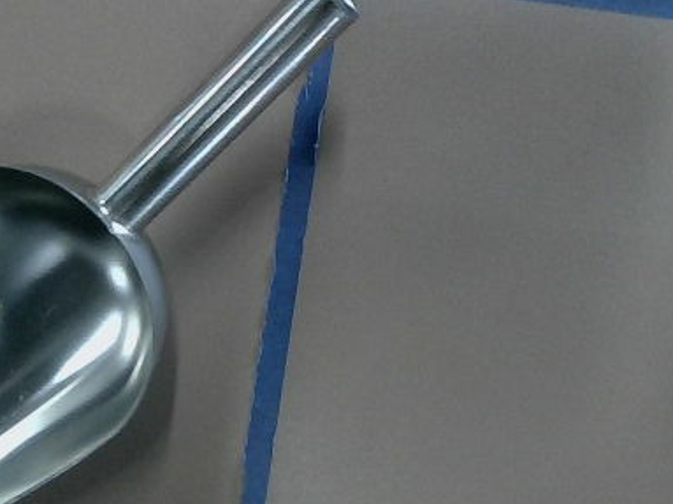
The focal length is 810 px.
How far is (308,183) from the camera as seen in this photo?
284 millimetres

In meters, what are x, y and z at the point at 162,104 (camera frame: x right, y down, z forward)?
(-0.061, -0.052, 0.282)

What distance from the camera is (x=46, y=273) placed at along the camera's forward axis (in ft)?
0.874

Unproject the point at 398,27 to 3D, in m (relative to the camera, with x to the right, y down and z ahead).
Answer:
(0.021, -0.078, 0.280)

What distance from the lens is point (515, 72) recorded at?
0.282m

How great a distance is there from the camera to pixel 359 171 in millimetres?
284

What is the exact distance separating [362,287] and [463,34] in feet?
0.310

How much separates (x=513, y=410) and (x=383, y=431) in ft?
0.150

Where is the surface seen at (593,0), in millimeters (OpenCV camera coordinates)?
(87, -86, 280)

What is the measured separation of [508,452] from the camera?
293mm

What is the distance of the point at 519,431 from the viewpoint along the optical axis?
293 mm

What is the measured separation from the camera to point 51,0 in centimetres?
27.8

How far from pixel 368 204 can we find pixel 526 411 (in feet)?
0.298

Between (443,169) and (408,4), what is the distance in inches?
2.30

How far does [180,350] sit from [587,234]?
148mm

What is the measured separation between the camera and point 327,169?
0.284 m

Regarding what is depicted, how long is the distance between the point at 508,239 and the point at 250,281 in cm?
9.1

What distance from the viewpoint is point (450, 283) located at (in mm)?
288
